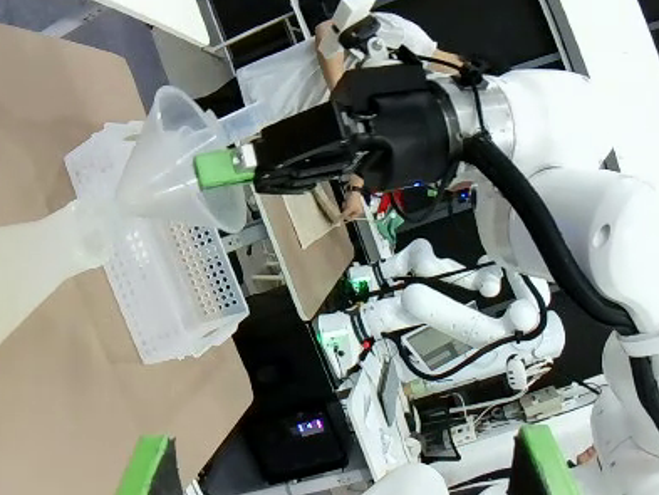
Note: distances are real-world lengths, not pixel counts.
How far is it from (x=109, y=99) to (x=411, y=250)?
1.98 metres

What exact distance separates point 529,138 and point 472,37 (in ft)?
14.38

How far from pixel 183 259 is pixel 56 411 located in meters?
0.40

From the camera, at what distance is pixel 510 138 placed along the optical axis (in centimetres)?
43.9

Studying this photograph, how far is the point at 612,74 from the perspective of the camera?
3.87 meters

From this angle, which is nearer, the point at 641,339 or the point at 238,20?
the point at 641,339

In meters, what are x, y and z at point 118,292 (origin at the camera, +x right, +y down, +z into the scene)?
(-0.249, 0.051, 0.683)

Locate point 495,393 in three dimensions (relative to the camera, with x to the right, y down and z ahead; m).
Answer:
(1.248, 1.092, 4.349)

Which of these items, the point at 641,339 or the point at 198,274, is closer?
the point at 641,339

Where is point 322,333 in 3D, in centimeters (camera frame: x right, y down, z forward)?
(-2.2, 27.1, 190.8)

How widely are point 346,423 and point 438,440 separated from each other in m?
1.65

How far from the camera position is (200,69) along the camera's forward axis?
162.50 inches

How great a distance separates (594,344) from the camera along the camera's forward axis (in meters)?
4.30

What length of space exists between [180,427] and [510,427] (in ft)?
13.56

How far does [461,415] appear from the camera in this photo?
4.36 metres

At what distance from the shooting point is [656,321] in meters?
0.40

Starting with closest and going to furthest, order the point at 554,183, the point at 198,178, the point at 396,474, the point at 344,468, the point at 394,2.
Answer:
the point at 198,178
the point at 554,183
the point at 396,474
the point at 344,468
the point at 394,2

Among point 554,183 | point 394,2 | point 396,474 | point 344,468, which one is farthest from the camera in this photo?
point 394,2

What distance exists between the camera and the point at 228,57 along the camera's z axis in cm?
470.2

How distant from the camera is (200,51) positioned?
4217 millimetres

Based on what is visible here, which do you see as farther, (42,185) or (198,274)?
(198,274)

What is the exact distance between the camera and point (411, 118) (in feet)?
1.34

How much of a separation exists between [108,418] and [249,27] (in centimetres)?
460.9
